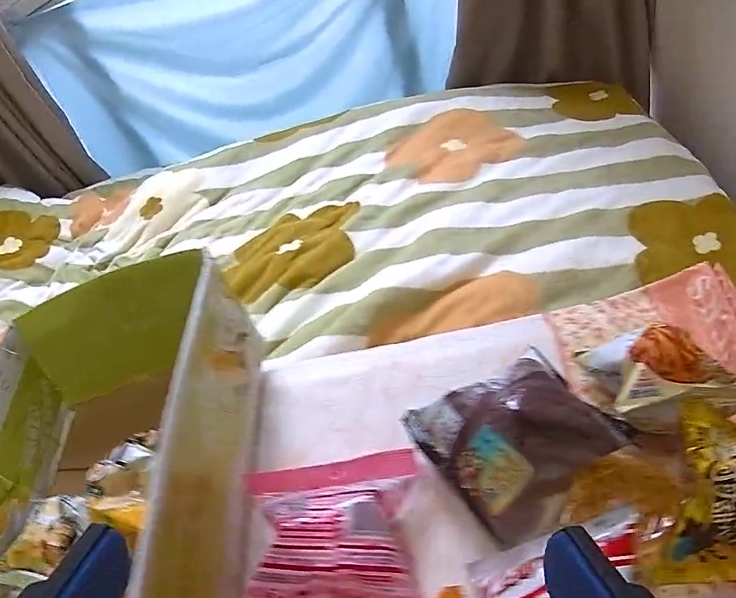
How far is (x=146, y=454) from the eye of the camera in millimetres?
300

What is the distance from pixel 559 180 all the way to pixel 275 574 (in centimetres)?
77.0

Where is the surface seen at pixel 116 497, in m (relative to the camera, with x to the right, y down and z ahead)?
(-0.166, 0.126, 0.281)

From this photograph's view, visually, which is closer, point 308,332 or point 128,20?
point 308,332

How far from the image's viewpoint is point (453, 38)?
1.213 m

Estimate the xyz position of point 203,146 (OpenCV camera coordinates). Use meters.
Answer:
(-0.492, -0.486, 1.439)

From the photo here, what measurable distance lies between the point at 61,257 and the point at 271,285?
595mm

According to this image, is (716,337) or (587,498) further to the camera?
(716,337)

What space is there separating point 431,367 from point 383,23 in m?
1.208

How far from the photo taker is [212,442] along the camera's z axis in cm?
29.9

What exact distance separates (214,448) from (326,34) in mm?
1285

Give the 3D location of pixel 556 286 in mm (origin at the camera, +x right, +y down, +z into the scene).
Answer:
(257, -24, 650)

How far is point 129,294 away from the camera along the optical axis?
0.398 m

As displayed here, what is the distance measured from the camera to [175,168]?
1115 mm

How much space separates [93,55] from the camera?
1186 mm

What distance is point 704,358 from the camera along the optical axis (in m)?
0.255

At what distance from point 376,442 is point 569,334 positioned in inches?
7.05

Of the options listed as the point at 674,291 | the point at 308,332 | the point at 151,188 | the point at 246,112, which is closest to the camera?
the point at 674,291

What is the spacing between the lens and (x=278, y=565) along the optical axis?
0.799 feet

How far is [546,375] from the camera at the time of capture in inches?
11.41

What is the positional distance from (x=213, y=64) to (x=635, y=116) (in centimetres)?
109.4

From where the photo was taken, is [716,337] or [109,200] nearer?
[716,337]

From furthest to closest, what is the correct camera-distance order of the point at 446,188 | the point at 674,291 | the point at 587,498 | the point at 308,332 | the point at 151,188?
1. the point at 151,188
2. the point at 446,188
3. the point at 308,332
4. the point at 674,291
5. the point at 587,498
